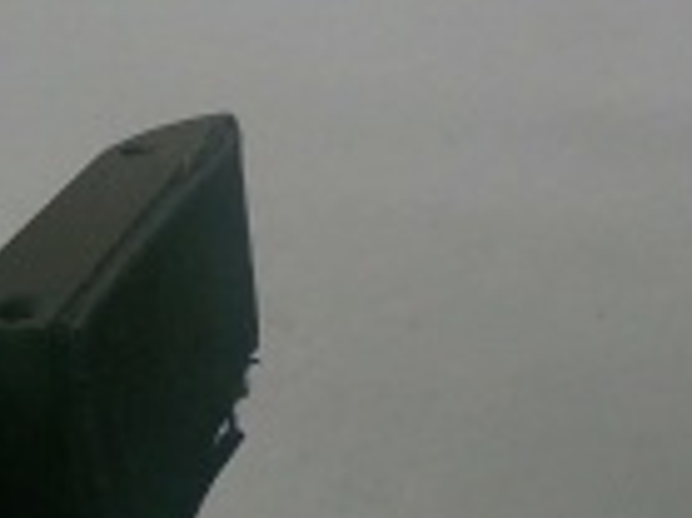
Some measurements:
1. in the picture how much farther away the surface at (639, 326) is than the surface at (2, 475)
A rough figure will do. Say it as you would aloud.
Eight centimetres
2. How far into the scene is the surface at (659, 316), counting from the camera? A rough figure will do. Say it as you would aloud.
Sixteen centimetres
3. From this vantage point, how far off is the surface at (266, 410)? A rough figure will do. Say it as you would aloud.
Seventeen centimetres
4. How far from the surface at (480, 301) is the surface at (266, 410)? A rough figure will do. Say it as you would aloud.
Four centimetres
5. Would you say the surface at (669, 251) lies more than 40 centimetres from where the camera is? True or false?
False
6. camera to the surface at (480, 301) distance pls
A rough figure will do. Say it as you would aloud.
Seventeen centimetres
